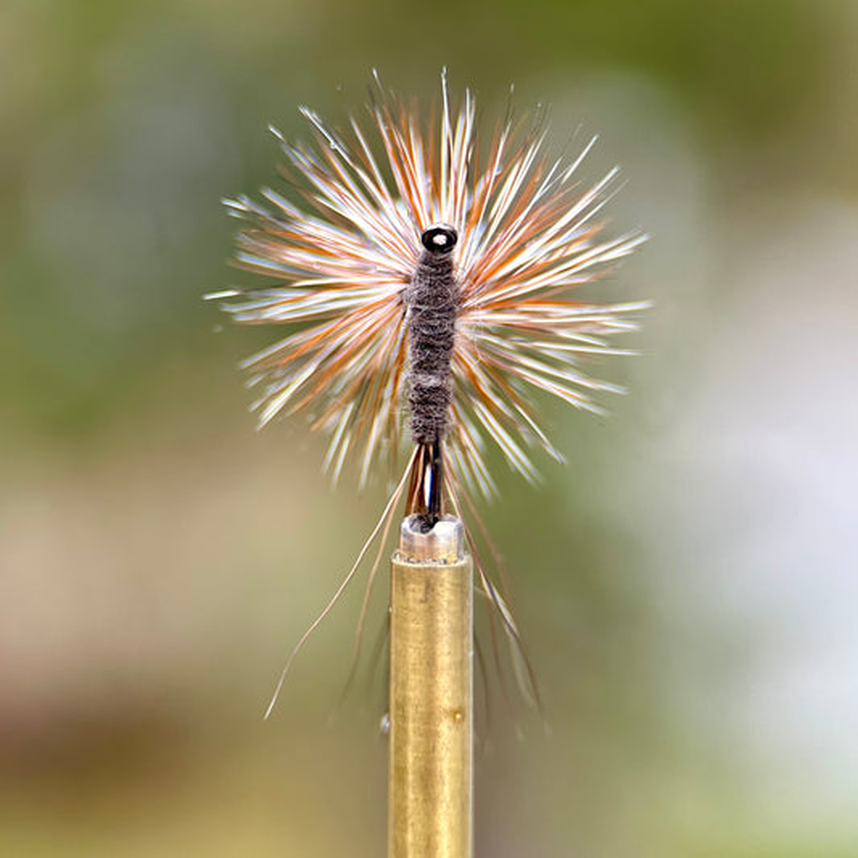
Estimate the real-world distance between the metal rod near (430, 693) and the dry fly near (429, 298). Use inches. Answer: Around 0.6 inches.
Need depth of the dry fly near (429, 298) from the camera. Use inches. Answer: Around 1.8 inches.
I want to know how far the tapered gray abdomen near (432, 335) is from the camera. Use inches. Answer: Around 1.8 inches.
